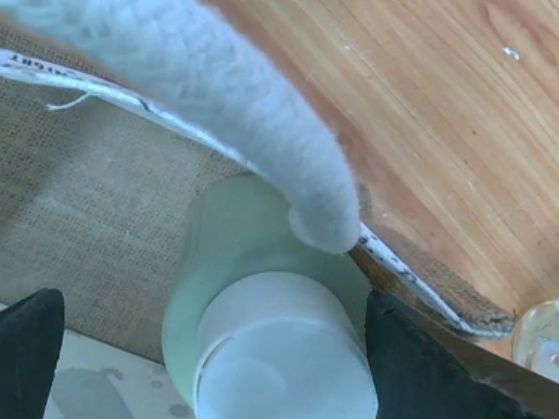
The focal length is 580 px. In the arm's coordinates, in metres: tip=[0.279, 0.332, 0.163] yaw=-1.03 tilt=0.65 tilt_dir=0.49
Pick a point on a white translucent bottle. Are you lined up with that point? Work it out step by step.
White translucent bottle: pixel (263, 325)
Where the gripper would land if lowered straight down: (212, 305)
Error right in the picture ≈ 0.012 m
Error up in the picture ≈ 0.000 m
Picture right, in the arm's axes = (cos(yaw), sin(yaw)) = (cos(-1.03), sin(-1.03)) = (0.515, -0.857)
Picture up, in the arm's axes = (-sin(yaw), cos(yaw)) = (0.857, 0.515)
Move = error right · picture right + error up · picture up = 0.012 · (0.515, -0.857) + 0.000 · (0.857, 0.515) = (0.006, -0.010) m
Target = tip + move = (0.279, 0.332) + (0.006, -0.010) = (0.285, 0.322) m
Length of the move = √(0.006² + (-0.010)²) = 0.012 m
Lined up (within 0.02 m)? 0.012 < 0.02, so yes
